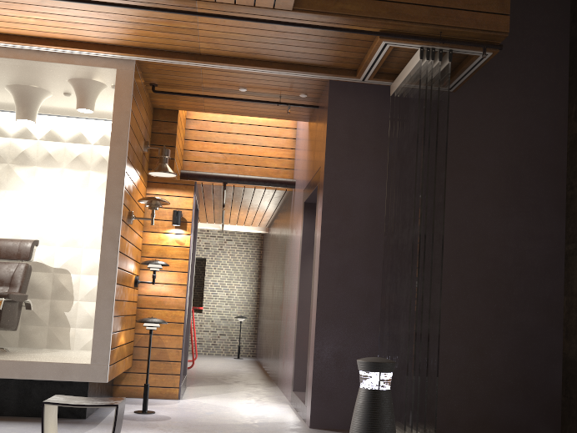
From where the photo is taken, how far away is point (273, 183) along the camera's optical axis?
9.18 metres

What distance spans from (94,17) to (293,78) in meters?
1.85

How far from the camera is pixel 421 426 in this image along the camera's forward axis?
523 centimetres

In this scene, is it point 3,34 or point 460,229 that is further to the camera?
point 460,229

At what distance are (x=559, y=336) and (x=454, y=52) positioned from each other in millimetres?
2789

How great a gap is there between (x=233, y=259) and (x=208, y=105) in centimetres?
825

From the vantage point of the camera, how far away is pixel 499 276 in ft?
21.5

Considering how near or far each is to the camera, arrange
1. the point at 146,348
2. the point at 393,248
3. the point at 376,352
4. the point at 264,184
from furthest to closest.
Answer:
the point at 264,184 → the point at 146,348 → the point at 376,352 → the point at 393,248

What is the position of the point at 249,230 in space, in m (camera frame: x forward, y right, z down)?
(14.21, -0.74, 0.27)

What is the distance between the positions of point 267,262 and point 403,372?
8.67 metres

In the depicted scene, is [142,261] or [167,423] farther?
[142,261]

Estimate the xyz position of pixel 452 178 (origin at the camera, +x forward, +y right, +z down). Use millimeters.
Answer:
(6629, 1482, -340)

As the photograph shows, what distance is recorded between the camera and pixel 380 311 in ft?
20.3

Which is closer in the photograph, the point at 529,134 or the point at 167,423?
the point at 167,423

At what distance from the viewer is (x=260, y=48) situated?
6.01 m

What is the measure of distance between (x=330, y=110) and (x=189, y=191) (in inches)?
82.7

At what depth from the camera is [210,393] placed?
8.47 m

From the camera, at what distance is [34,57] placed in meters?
6.27

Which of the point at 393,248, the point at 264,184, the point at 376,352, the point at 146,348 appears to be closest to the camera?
the point at 393,248

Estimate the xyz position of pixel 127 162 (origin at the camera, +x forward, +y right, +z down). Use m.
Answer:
(6.29, -1.35, -0.45)

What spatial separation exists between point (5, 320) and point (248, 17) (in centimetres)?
352

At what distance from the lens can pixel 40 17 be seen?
5.70 meters

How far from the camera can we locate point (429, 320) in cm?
526
